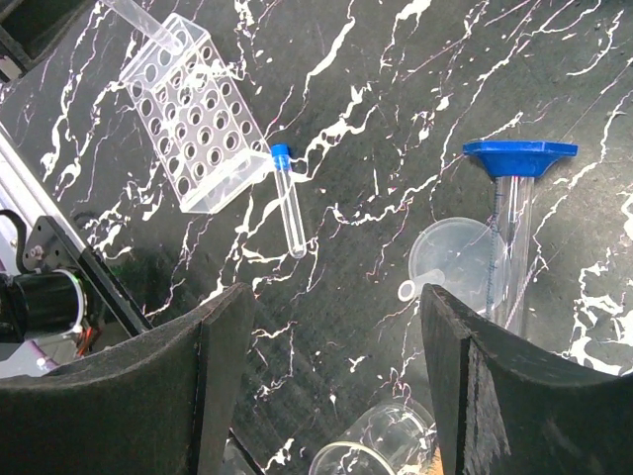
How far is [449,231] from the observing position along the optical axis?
0.266 metres

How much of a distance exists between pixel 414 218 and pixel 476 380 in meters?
0.205

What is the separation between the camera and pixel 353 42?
29.7cm

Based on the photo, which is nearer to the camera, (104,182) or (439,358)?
(439,358)

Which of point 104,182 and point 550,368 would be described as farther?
point 104,182

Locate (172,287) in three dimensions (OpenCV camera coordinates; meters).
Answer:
(-0.127, 0.045, 0.395)

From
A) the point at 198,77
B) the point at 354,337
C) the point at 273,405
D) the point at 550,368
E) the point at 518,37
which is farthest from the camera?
the point at 198,77

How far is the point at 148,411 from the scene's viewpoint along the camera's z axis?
7.7 cm

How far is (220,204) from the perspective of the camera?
1.161 feet

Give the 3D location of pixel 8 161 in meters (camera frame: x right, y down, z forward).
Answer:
(-0.353, -0.087, 0.527)

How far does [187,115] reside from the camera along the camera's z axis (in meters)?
0.374

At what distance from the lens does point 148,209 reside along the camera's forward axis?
40.7 centimetres

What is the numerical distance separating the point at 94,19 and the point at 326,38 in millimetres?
269

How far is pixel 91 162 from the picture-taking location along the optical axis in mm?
448

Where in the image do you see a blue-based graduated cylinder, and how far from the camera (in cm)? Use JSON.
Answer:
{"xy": [513, 213], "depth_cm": 22.4}

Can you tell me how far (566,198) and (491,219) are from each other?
4.3cm

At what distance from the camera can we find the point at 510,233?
0.229m

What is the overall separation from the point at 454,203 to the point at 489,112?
0.059m

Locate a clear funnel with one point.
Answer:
(450, 253)
